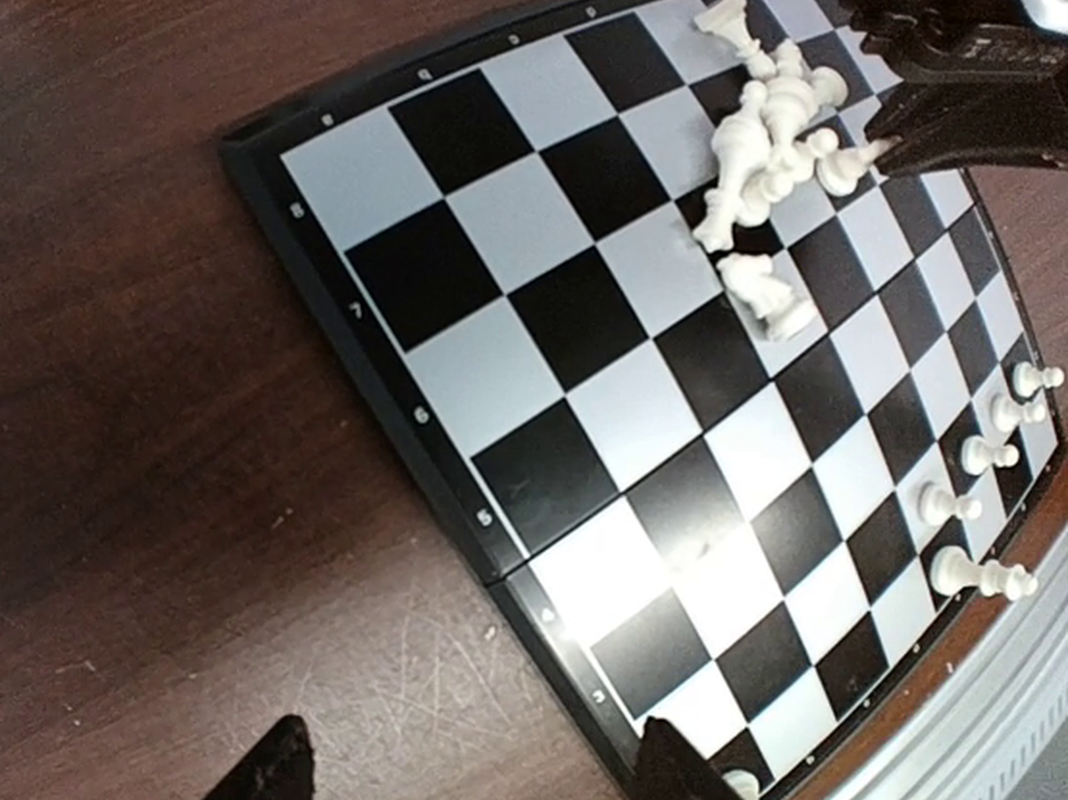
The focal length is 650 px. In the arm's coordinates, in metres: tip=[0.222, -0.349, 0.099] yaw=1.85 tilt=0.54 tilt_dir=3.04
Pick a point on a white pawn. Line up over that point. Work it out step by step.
White pawn: pixel (980, 454)
Spot straight below the gripper: (408, 621)
Offset right in the picture ≈ 0.221 m
Offset up in the picture ≈ 0.046 m
Picture right, in the arm's axes = (cos(yaw), sin(yaw)) = (cos(1.85), sin(1.85)) = (-0.276, 0.961)
Picture up, in the arm's axes = (-sin(yaw), cos(yaw)) = (-0.961, -0.276)
Move = offset right × picture right + offset up × picture up = 0.221 × (-0.276, 0.961) + 0.046 × (-0.961, -0.276) = (-0.105, 0.200) m
Goal = tip + move = (0.222, -0.349) + (-0.105, 0.200) = (0.117, -0.149) m
Length of the move = √((-0.105)² + 0.200²) = 0.226 m
Lined up to begin with (within 0.02 m)? 0.226 ≥ 0.02, so no
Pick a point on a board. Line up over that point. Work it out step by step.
Board: pixel (676, 493)
Spot straight below the gripper: (408, 621)
Offset right in the picture ≈ 0.075 m
Offset up in the picture ≈ 0.037 m
Picture right, in the arm's axes = (cos(yaw), sin(yaw)) = (cos(1.85), sin(1.85)) = (-0.276, 0.961)
Picture up, in the arm's axes = (-sin(yaw), cos(yaw)) = (-0.961, -0.276)
Move = offset right × picture right + offset up × picture up = 0.075 × (-0.276, 0.961) + 0.037 × (-0.961, -0.276) = (-0.056, 0.062) m
Goal = tip + move = (0.222, -0.349) + (-0.056, 0.062) = (0.166, -0.287) m
Length of the move = √((-0.056)² + 0.062²) = 0.084 m
Lined up to begin with (within 0.02 m)? 0.084 ≥ 0.02, so no
